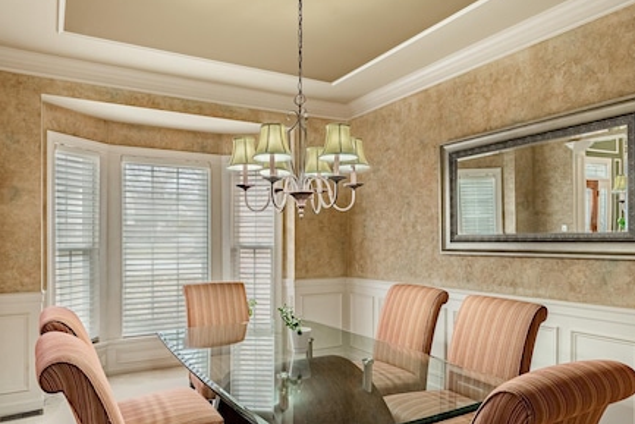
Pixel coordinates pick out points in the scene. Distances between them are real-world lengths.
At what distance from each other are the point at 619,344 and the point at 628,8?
1860 millimetres

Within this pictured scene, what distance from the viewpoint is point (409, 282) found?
4102 mm

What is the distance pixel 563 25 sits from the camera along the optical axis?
119 inches

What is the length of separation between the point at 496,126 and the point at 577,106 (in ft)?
1.90

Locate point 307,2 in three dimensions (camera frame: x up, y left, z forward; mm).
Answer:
(1245, 66, 2911)

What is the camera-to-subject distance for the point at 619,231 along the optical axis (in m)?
2.67

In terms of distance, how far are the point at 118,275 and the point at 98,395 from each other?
11.4 ft

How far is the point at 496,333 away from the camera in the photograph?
2.28 metres

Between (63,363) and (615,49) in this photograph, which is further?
(615,49)

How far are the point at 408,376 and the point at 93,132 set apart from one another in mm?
3610

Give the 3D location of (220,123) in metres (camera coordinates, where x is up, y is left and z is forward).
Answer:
(0.83, 0.93, 4.52)

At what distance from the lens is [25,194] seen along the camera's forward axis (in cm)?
345

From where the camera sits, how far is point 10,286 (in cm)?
337

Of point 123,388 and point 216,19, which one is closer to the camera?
point 216,19

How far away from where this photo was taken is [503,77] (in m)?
3.41

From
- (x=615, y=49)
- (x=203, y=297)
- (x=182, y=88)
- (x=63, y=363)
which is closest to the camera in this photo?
(x=63, y=363)

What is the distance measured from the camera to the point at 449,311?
3694 mm

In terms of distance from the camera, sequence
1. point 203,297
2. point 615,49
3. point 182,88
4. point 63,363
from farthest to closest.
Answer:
point 182,88
point 203,297
point 615,49
point 63,363

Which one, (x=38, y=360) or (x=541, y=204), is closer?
(x=38, y=360)

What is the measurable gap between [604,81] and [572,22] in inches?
17.1

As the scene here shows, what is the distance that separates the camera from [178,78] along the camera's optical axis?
160 inches

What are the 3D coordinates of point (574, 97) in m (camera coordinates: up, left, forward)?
(0.69, -1.56, 2.97)

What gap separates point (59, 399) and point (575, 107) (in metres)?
4.29
